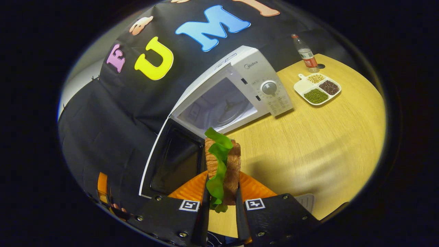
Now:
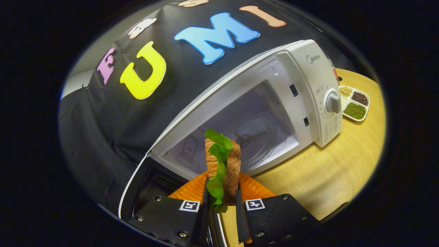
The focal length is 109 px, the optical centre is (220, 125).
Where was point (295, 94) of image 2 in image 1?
[245, 83]
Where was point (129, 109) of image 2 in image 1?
[146, 87]
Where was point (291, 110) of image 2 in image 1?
[244, 92]
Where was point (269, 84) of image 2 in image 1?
[228, 79]
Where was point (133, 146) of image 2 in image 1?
[152, 116]
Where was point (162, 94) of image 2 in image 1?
[173, 75]
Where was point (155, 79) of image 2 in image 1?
[166, 65]
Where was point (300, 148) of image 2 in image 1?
[260, 114]
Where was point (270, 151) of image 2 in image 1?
[241, 114]
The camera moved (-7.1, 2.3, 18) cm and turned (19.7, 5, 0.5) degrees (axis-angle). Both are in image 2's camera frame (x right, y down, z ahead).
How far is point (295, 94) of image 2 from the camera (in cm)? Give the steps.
Same point in image 1: (245, 83)
Lens distortion: too large to triangulate
Depth ≈ 13.3 cm
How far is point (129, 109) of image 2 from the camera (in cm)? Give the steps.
Same point in image 1: (146, 87)
Lens distortion: too large to triangulate
Depth ≈ 46.7 cm
